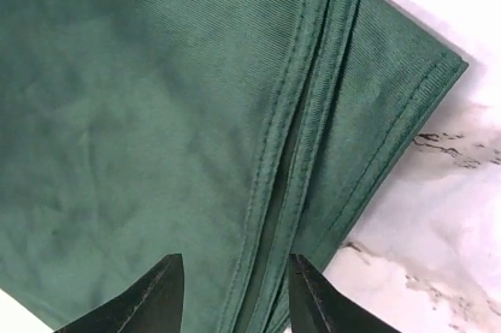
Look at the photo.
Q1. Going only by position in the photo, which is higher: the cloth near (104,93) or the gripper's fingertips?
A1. The cloth near (104,93) is higher in the photo.

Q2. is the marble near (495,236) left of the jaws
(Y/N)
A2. N.

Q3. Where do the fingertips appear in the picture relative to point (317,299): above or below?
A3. In the picture, the fingertips are above point (317,299).

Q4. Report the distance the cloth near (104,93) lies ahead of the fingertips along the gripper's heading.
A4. Around 7.1 cm to go.

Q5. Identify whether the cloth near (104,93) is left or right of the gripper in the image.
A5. Looks like left.

